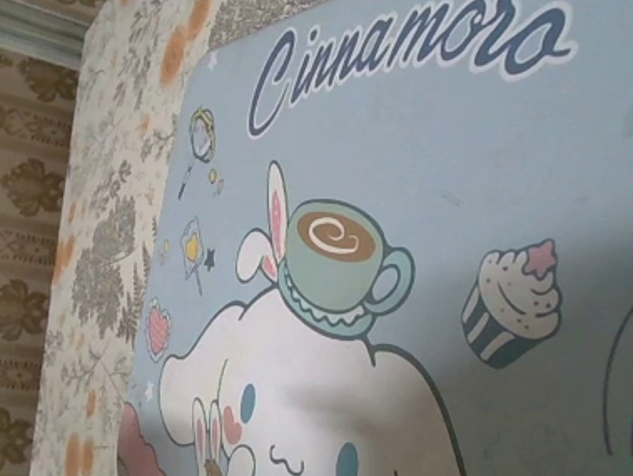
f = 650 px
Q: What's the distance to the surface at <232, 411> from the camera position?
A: It's roughly 13.2 centimetres from the lens.
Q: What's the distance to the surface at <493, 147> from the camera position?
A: It's roughly 9.3 centimetres from the lens.
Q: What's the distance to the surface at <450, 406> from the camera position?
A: It's roughly 8.9 centimetres from the lens.
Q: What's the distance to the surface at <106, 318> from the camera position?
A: It's roughly 46.0 centimetres from the lens.
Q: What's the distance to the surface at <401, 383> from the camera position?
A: It's roughly 9.7 centimetres from the lens.
